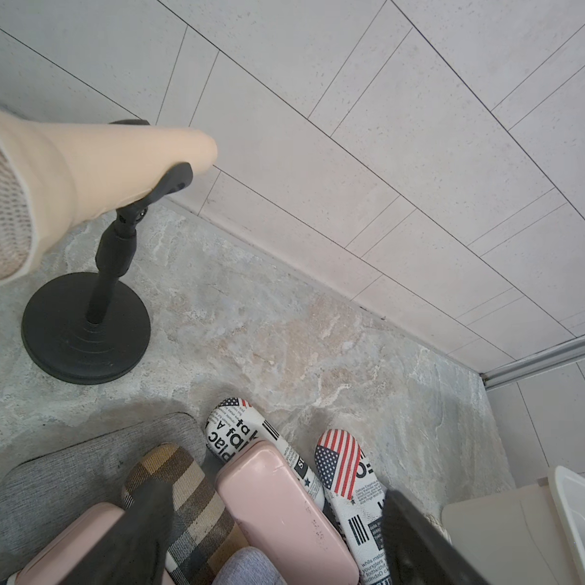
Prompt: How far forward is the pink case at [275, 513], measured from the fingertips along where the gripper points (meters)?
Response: 0.128 meters.

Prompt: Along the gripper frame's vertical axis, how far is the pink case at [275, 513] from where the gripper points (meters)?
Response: Down by 0.209 meters.

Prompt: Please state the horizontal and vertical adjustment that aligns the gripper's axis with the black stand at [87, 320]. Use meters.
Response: Left by 0.187 meters, down by 0.065 meters.

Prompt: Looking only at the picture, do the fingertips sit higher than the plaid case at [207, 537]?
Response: Yes.

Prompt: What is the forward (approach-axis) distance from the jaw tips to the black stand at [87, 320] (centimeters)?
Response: 21.5 centimeters.

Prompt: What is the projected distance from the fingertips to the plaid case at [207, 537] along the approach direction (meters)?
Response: 0.093 meters.

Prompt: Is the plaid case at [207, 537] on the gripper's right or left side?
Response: Left.

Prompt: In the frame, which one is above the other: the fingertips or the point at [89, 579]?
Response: The fingertips.

